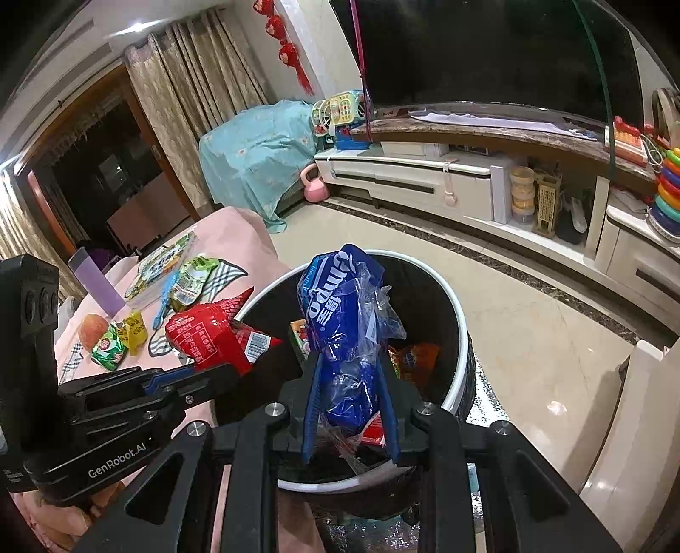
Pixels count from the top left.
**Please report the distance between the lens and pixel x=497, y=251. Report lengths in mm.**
858 mm

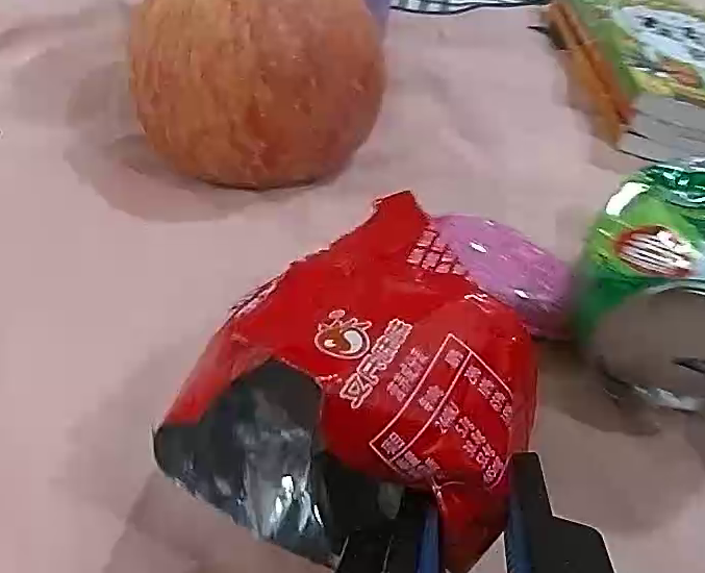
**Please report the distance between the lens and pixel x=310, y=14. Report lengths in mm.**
197 mm

